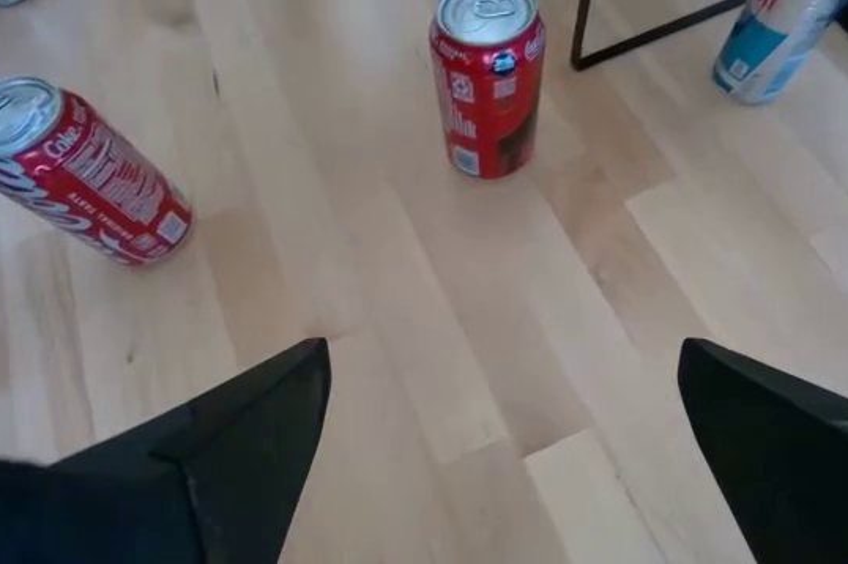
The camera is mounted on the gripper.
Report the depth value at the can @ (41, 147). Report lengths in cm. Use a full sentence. The camera sees the can @ (41, 147) at a depth of 25.2 centimetres.
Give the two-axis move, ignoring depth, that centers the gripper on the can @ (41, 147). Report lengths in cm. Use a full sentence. The gripper is lined up with the can @ (41, 147) once it moves 22.1 centimetres to the left and 2.9 centimetres up.
